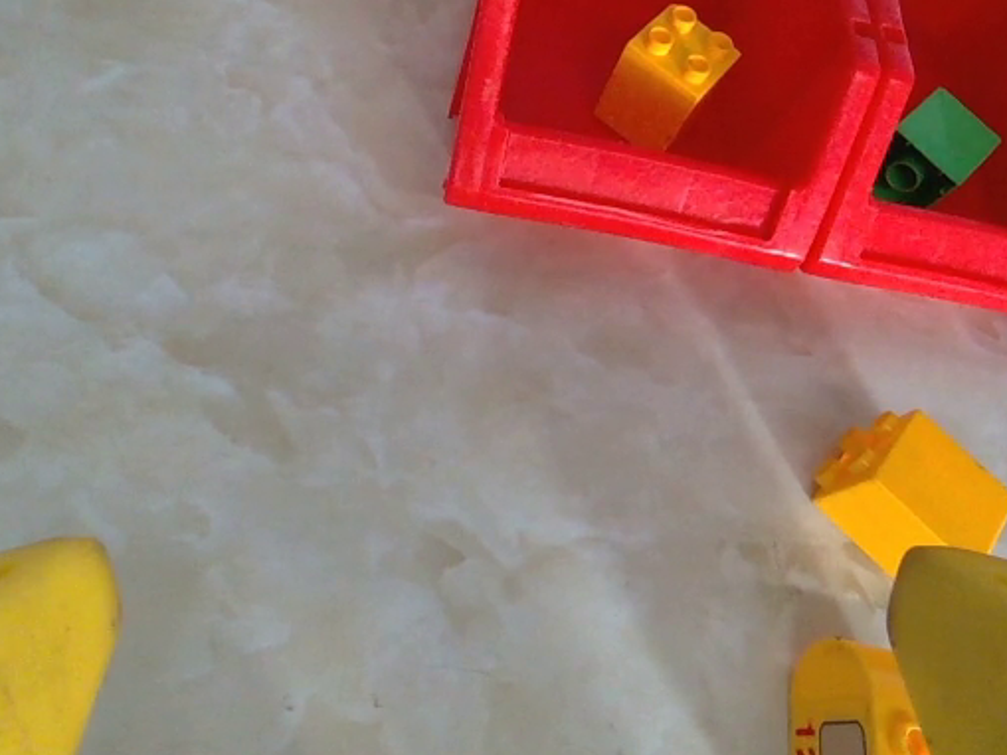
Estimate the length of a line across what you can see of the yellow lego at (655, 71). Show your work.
Real size: about 3.1 cm
Endpoints: (625, 47), (696, 104)
Size in pixels = sqrt((696 - 625)^2 + (104 - 47)^2) = 91 px
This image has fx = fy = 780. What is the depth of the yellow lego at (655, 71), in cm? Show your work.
Depth = focal length * real size / size in pixels = 780 * 3.1 / 91 = 26.6 cm
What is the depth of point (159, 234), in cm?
24.0
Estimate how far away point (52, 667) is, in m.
0.082
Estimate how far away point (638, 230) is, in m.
0.248
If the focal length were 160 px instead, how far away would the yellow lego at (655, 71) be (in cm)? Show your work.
Depth = focal length * real size / size in pixels = 160 * 3.1 / 91 = 5.5 cm
